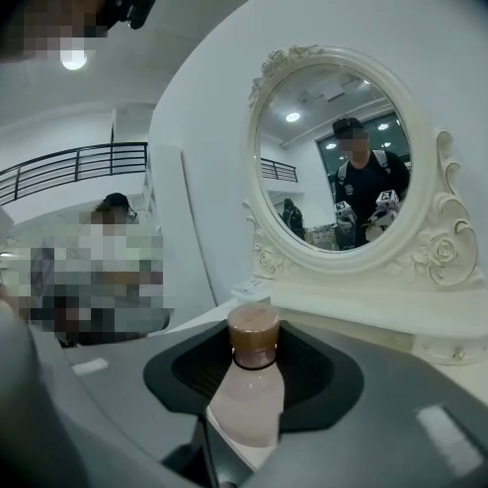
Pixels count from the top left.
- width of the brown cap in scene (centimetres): 3.0
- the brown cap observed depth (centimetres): 7.9
